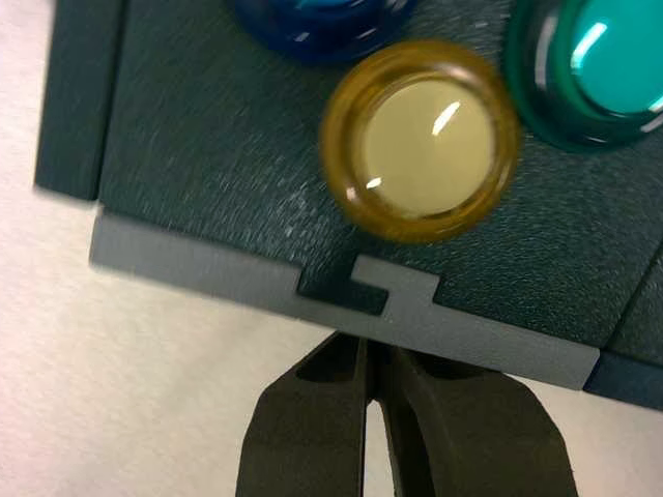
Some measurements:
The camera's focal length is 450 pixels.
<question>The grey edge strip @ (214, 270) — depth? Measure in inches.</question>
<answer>3.3 inches</answer>
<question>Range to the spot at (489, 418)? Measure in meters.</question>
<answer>0.073 meters</answer>
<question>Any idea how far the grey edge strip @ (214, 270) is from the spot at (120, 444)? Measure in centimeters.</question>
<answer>15.1 centimeters</answer>
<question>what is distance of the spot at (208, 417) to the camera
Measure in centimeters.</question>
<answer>18.9 centimeters</answer>
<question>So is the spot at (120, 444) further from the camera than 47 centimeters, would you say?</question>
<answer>No</answer>
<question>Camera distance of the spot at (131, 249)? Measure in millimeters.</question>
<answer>83 millimeters</answer>
